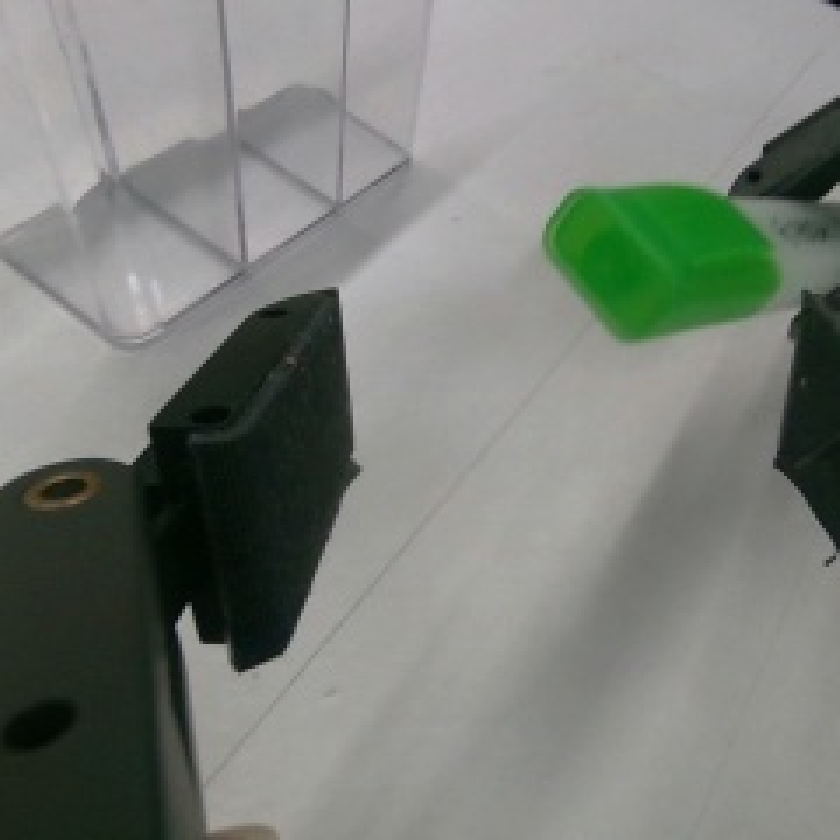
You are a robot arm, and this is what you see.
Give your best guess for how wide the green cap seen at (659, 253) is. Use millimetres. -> 24
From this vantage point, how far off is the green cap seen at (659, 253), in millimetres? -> 114
